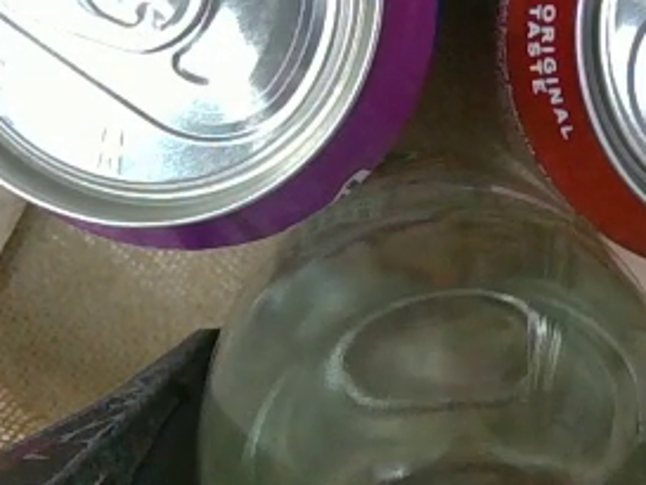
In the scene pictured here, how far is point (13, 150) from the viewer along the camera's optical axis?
109 mm

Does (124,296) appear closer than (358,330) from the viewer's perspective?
No

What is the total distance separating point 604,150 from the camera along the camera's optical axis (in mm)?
103

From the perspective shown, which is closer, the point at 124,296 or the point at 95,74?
the point at 95,74

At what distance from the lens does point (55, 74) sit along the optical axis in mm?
106

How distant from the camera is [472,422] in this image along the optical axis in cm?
9.5

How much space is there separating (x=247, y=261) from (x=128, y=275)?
0.089 ft

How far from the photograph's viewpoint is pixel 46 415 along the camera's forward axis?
21.6cm

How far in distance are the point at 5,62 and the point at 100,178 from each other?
1.6 centimetres

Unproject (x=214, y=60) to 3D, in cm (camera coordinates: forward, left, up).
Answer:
(10.4, 1.1, 2.0)

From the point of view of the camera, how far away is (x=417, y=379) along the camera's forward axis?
99 mm

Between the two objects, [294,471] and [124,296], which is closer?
[294,471]

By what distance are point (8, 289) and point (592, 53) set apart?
16.1 cm

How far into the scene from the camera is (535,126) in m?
0.111

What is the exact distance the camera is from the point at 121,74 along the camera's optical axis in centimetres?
10.5

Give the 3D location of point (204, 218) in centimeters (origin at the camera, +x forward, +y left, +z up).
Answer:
(10.8, 1.3, 0.3)

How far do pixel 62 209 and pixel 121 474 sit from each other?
0.101ft

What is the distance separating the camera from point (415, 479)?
0.304 feet

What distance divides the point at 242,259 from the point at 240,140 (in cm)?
11.8

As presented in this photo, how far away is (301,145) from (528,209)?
3.1cm

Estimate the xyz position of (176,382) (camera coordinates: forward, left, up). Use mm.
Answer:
(121, 18, -17)
